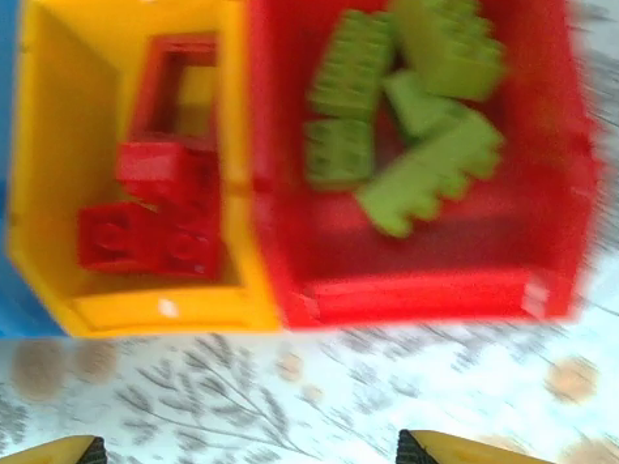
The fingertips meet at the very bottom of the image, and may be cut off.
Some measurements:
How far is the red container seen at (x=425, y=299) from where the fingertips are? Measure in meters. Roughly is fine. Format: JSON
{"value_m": 0.14}

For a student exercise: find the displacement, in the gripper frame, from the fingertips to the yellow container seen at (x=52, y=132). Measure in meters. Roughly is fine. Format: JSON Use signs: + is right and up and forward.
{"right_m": -0.10, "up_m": 0.02, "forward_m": 0.20}

